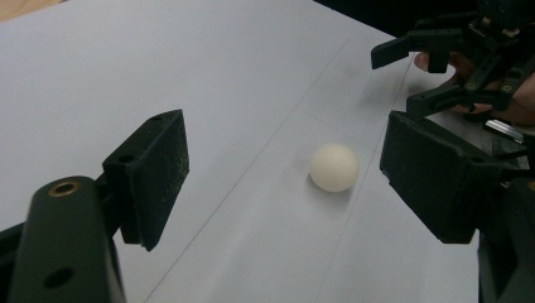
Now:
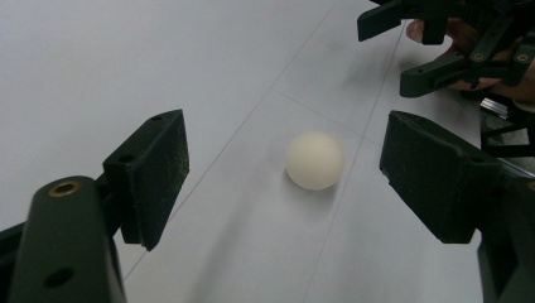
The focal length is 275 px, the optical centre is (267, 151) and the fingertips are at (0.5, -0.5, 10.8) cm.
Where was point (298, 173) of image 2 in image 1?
[319, 176]
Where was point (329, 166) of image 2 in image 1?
[347, 170]
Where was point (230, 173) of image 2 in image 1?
[261, 177]
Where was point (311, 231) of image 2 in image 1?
[329, 226]
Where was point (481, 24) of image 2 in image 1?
[476, 59]
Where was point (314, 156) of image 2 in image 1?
[334, 162]
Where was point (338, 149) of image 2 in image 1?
[354, 158]
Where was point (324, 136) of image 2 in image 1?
[342, 147]
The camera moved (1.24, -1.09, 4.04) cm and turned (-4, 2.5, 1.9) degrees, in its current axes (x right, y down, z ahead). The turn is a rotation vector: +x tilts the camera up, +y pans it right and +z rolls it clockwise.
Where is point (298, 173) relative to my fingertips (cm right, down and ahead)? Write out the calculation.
Same point in image 1: (319, 176)
Lens distortion: small
Without the rotation = (319, 176) rotated by (4, -2.5, -1.9) degrees = (307, 155)
Disparity in y = 155 - 173 = -18 px
Pixels from centre = 155 - 151 = 4 px
Depth = (focal length * move down - pixels from centre * move ahead) / disparity = (275 * (-1.09) - 4 * 4.04) / (-18) = (-299.75 - 16.16) / (-18) = -315.91 / (-18) = 17.6 cm
Right of the camera = (x - centre x) * depth / focal length = (298 - 267) * 17.6 / 275 = 2.0 cm
Down from the camera = (y - centre y) * depth / focal length = (173 - 151) * 17.6 / 275 = 1.4 cm
From the fingertips = (right, down, depth) - fingertips = (2.0, 1.4, 17.6) - (0.5, -0.5, 10.8) = (1.5, 1.9, 6.8) cm
Would closing now pinch that exact spot? no
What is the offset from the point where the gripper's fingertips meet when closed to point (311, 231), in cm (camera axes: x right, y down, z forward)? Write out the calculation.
Same point in image 1: (329, 226)
Lens distortion: small
Without the rotation = (329, 226) rotated by (4, -2.5, -1.9) degrees = (318, 203)
Disparity in y = 203 - 231 = -28 px
Pixels from centre = 203 - 151 = 52 px
Depth = (focal length * move down - pixels from centre * move ahead) / disparity = (275 * (-1.09) - 52 * 4.04) / (-28) = (-299.75 - 210.08) / (-28) = -509.83 / (-28) = 18.2 cm
Right of the camera = (x - centre x) * depth / focal length = (311 - 267) * 18.2 / 275 = 2.9 cm
Down from the camera = (y - centre y) * depth / focal length = (231 - 151) * 18.2 / 275 = 5.3 cm
From the fingertips = (right, down, depth) - fingertips = (2.9, 5.3, 18.2) - (0.5, -0.5, 10.8) = (2.4, 5.8, 7.4) cm
Would closing now pinch that exact spot? no
